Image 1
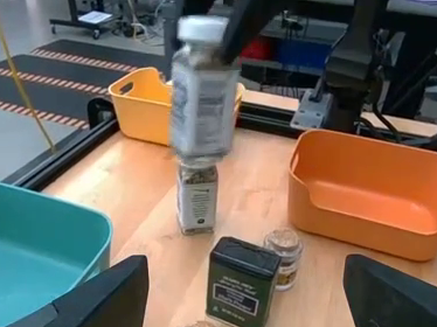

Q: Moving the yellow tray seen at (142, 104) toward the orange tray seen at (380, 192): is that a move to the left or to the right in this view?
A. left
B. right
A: B
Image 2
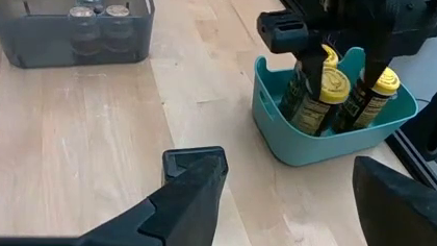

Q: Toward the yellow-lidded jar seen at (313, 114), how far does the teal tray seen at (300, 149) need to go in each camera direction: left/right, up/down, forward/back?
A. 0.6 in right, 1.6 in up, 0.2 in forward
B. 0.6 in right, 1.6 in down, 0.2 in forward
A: A
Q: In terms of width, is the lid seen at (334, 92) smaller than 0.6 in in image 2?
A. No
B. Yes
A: A
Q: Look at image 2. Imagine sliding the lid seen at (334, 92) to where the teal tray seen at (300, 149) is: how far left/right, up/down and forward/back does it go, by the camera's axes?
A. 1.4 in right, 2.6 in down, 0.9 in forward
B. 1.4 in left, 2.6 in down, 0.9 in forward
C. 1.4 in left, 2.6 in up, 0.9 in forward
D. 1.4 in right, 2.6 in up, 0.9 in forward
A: B
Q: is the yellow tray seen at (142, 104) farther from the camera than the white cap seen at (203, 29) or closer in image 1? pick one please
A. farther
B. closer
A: A
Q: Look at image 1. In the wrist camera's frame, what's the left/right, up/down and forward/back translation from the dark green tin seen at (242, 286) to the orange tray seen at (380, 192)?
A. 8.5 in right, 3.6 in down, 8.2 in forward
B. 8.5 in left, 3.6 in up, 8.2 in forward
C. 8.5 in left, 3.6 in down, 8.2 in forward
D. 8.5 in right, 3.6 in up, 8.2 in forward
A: D
